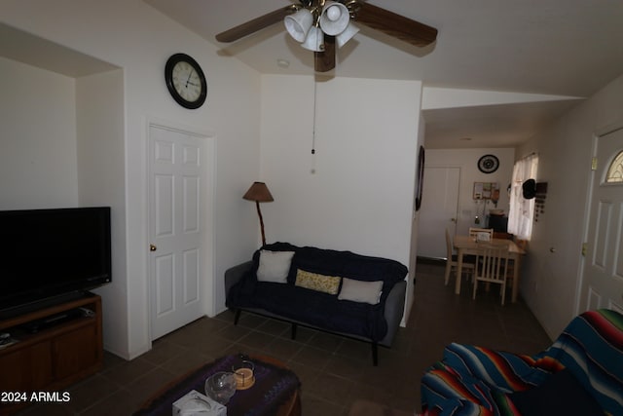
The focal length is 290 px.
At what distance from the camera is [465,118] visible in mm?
3615

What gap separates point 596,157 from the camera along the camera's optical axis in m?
2.54

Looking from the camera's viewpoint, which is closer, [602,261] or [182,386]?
[182,386]

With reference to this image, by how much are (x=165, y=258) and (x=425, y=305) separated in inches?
126

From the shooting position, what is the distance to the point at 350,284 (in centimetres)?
287

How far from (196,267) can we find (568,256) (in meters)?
3.79

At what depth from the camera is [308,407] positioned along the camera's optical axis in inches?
79.1

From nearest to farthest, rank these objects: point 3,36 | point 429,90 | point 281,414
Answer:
point 281,414
point 3,36
point 429,90

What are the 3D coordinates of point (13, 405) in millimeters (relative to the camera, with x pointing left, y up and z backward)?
(1884, -1248, -1847)

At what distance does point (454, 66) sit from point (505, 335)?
2794 millimetres

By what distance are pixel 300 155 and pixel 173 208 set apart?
5.10 ft

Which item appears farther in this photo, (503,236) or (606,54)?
(503,236)

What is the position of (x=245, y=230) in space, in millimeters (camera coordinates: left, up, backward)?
(818, -279, -3641)

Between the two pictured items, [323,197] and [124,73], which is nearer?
[124,73]

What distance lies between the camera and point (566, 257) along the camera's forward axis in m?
2.94

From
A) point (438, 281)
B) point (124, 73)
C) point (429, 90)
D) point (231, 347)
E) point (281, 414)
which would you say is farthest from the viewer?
point (438, 281)

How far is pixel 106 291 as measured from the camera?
250 cm

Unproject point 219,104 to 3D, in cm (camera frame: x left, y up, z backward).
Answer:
(98, 110, -310)

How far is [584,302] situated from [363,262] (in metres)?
1.91

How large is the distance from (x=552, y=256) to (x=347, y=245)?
2.31 meters

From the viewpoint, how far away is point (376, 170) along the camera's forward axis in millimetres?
3223

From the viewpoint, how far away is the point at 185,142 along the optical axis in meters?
2.84

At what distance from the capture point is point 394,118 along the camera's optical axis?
3.11 metres
